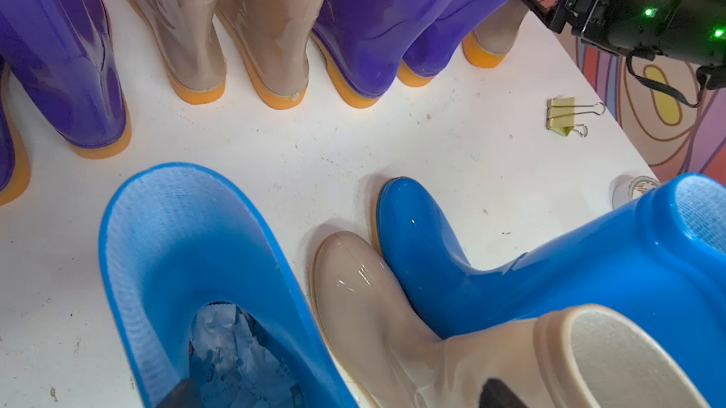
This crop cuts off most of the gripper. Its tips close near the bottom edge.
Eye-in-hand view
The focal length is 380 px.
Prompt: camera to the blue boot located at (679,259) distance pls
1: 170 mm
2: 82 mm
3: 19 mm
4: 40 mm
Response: 1

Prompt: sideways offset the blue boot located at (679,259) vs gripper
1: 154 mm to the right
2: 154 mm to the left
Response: 1

